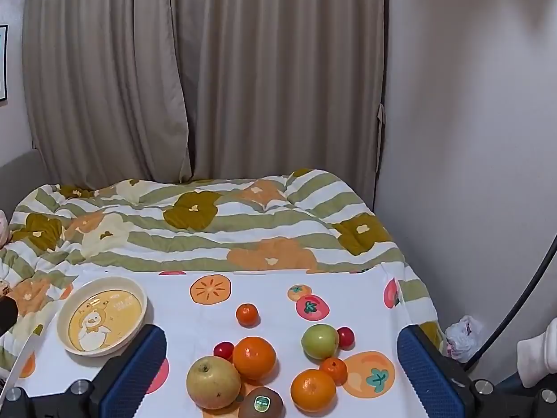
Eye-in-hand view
Is the green apple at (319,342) too wide to fit between gripper fingers that open to 20 mm? (Y/N)
=> Y
Where the green apple at (319,342) currently is, that's where the kiwi at (262,407) should go; what's the move in the camera's left/right, up/down and forward/back directions? Use mm. Count right and up and forward as positive.
=> (77, 58, 78)
